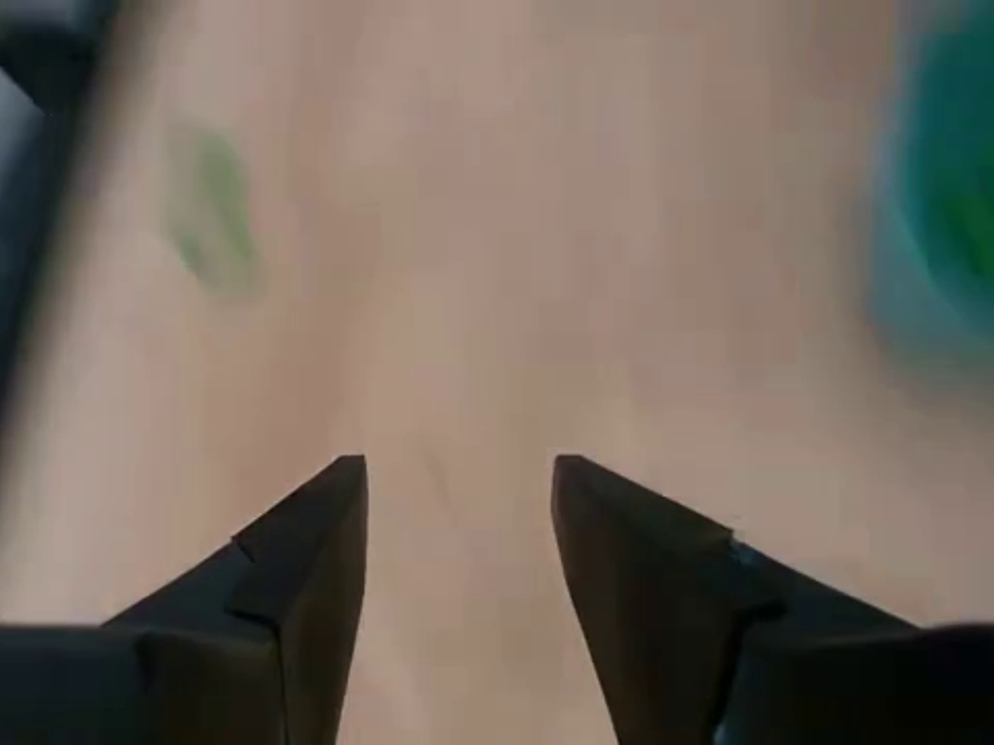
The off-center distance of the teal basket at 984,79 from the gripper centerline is 16 centimeters to the right.
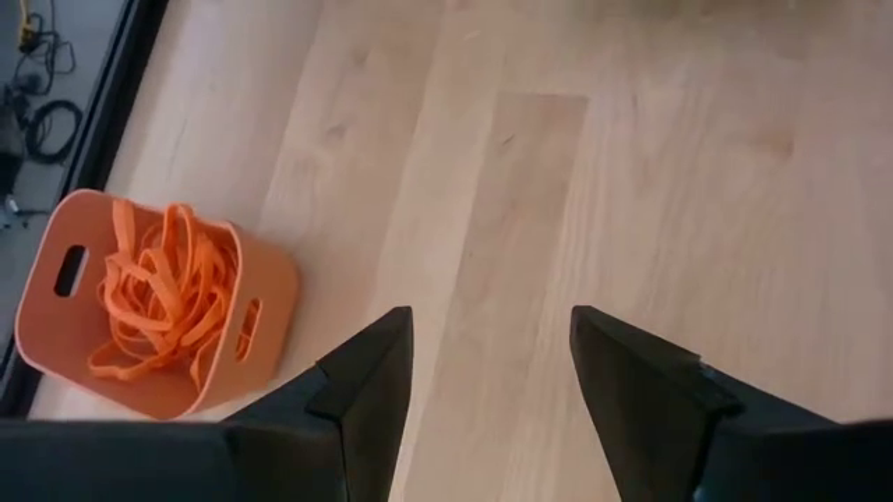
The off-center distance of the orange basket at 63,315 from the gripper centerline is 25 centimeters to the left.
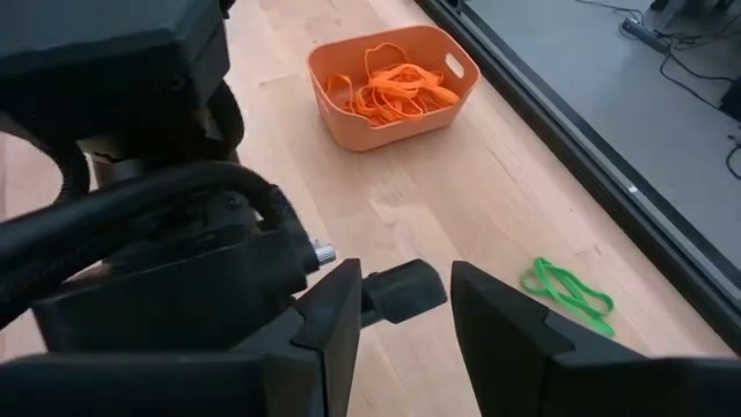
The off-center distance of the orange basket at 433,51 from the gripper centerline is 5 centimeters to the right.
